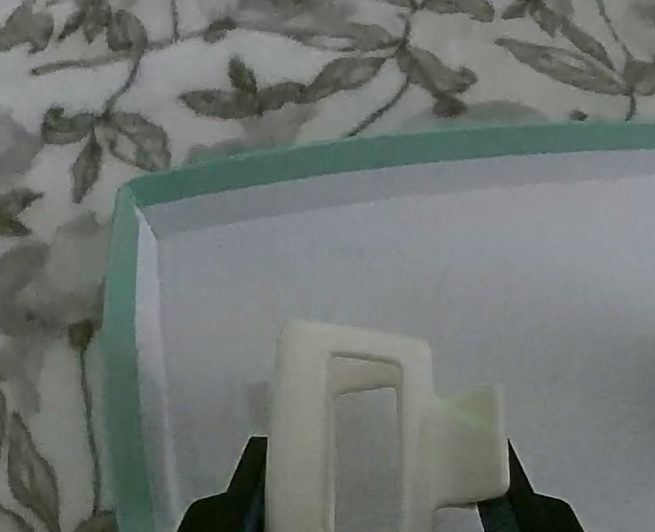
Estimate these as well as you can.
The point at (359, 97) is at a depth of 20 cm.
The point at (582, 266) is at a depth of 17 cm.
The point at (286, 27) is at a depth of 22 cm.
The point at (464, 304) is at a depth of 16 cm.
